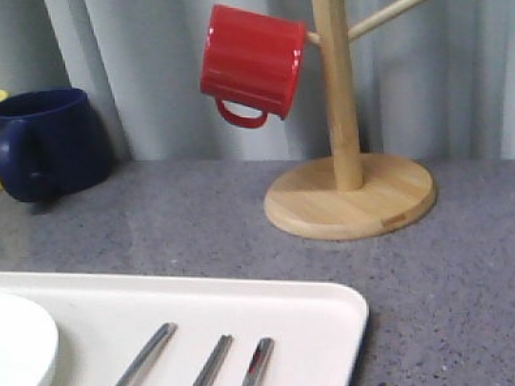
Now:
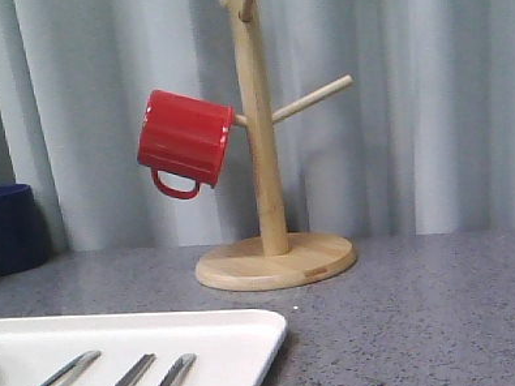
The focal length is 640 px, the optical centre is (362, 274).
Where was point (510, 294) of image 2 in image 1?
out of view
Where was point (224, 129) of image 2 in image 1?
[296, 53]
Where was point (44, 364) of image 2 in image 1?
[121, 337]
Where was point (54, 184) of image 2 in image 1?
[109, 86]
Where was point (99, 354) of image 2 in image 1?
[175, 327]
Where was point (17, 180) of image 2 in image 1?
[71, 83]
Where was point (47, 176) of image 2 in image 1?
[101, 77]
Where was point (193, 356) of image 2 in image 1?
[272, 343]
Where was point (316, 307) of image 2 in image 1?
[395, 271]
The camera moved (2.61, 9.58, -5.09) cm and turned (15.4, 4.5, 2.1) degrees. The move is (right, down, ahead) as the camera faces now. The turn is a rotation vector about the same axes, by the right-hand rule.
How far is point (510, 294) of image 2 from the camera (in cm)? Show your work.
In image 1: out of view, so can't triangulate
Depth ≈ 49.2 cm
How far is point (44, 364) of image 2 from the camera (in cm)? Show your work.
In image 1: (121, 337)
Lens distortion: small
With the camera's turn undone = (121, 337) rotated by (-15.4, -4.5, -2.1) degrees = (48, 537)
Shift in y = 537 - 364 = 173 px
Pixels from centre = 537 - 274 = 263 px
Depth = (focal length · move down - pixels from centre · move ahead) / shift = (640 · 9.58 - 263 · (-5.09)) / 173 = (6131.2 - (-1338.67)) / 173 = 7469.87 / 173 = 43.2 cm
